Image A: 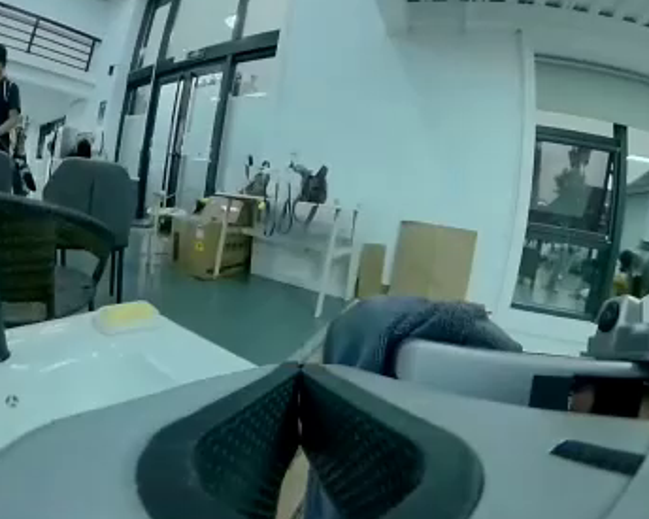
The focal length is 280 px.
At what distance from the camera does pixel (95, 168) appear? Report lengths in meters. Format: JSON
{"estimate_m": 1.0}

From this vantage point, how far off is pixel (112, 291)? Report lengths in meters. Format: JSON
{"estimate_m": 1.5}

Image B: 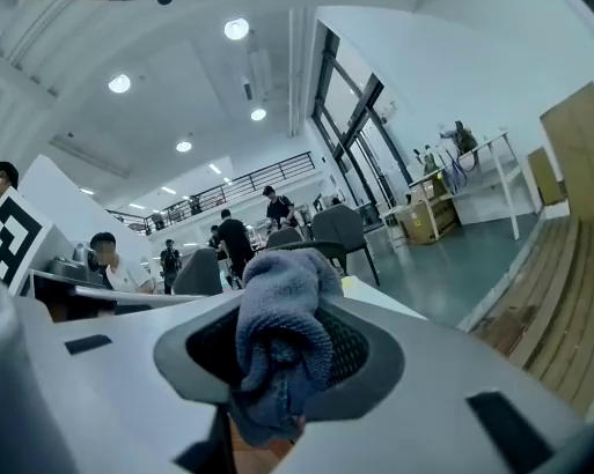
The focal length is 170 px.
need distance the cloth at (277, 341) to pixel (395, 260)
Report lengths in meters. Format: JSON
{"estimate_m": 2.2}

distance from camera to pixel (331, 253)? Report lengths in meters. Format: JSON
{"estimate_m": 0.9}

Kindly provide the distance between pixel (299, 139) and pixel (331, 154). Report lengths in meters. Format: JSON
{"estimate_m": 1.8}

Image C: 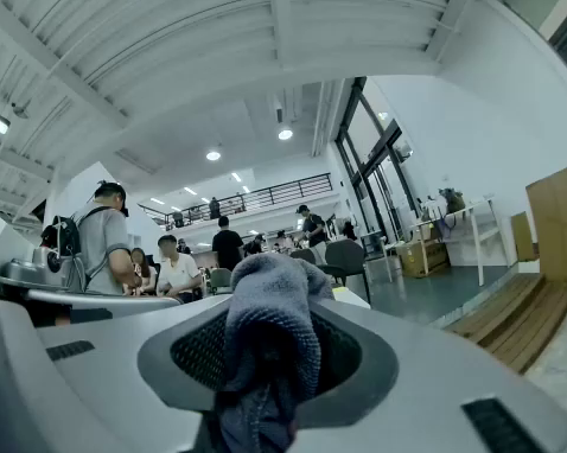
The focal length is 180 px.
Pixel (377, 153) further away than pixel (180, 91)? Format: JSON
{"estimate": true}

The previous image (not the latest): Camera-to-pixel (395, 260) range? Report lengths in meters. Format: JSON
{"estimate_m": 2.0}

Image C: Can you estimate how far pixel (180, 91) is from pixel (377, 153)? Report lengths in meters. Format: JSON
{"estimate_m": 4.3}

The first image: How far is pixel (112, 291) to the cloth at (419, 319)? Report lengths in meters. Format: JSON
{"estimate_m": 2.0}

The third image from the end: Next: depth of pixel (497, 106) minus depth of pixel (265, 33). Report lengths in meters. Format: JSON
{"estimate_m": -0.9}

